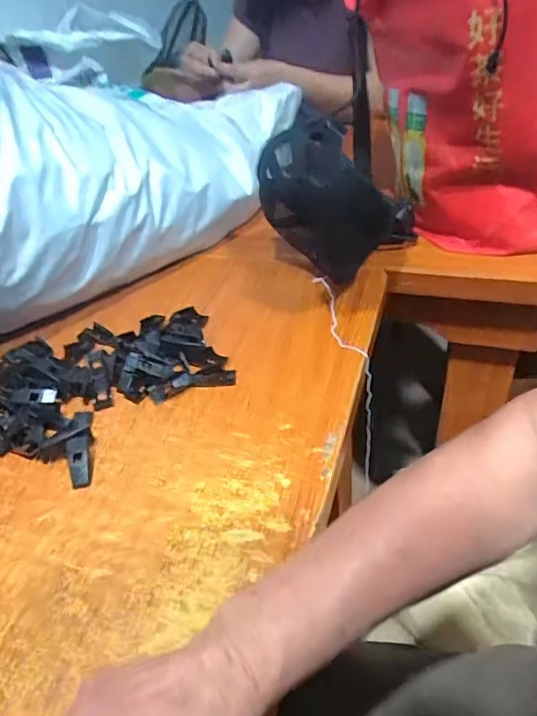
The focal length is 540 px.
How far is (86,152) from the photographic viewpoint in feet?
1.796

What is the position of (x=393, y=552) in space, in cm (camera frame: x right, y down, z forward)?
(6.9, 10.6, 29.7)

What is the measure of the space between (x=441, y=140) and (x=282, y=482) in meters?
0.411

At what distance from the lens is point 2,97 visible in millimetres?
502

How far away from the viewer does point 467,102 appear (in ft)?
1.749

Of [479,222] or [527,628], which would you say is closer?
[479,222]

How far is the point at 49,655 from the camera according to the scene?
1.123ft

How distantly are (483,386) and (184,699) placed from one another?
1.994ft

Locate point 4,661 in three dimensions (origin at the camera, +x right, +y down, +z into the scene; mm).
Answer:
(-167, 192, 342)

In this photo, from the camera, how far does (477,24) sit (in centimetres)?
49.6

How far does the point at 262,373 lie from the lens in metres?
0.509

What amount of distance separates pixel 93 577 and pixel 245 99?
0.653 m

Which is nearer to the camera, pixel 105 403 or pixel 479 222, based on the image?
pixel 105 403

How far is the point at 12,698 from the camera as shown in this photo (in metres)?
0.326

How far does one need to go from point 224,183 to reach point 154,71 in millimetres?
993

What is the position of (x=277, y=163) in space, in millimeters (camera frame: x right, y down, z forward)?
(9, -197, 549)

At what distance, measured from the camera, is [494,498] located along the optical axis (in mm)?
307

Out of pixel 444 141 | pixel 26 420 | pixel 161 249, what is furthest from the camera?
pixel 161 249

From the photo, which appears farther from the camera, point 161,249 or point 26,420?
point 161,249

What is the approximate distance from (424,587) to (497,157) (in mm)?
450

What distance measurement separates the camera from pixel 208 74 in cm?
94.8

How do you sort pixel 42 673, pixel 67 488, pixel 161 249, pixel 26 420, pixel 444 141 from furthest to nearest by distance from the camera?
pixel 161 249
pixel 444 141
pixel 26 420
pixel 67 488
pixel 42 673

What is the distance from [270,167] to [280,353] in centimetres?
19.3
